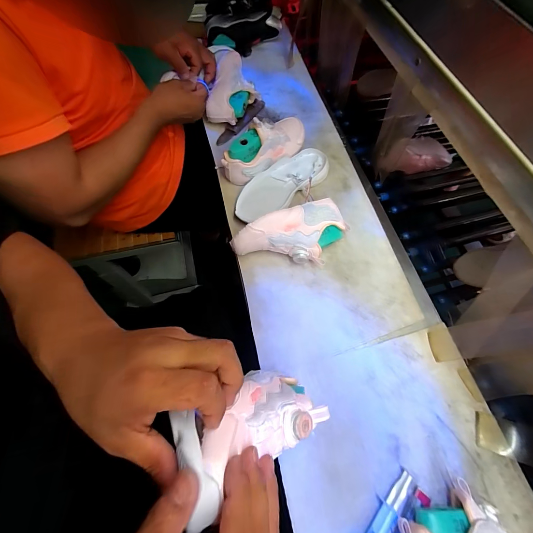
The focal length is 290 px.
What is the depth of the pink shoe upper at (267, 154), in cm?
54.9
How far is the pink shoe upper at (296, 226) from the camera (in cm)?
45.9
